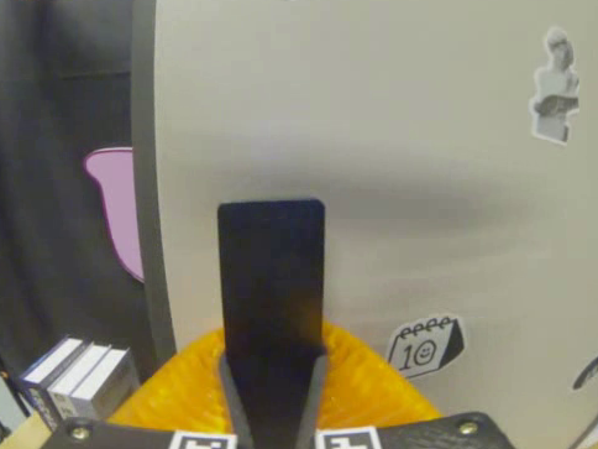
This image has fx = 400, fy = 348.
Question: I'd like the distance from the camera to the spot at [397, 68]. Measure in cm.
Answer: about 12.0 cm

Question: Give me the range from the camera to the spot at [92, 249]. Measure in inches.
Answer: about 18.2 in

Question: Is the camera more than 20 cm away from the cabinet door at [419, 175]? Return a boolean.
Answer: false

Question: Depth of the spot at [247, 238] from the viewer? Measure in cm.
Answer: about 11.7 cm

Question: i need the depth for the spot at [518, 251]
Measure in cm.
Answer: about 15.5 cm

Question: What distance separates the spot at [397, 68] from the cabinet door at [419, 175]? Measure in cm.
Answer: about 4.2 cm

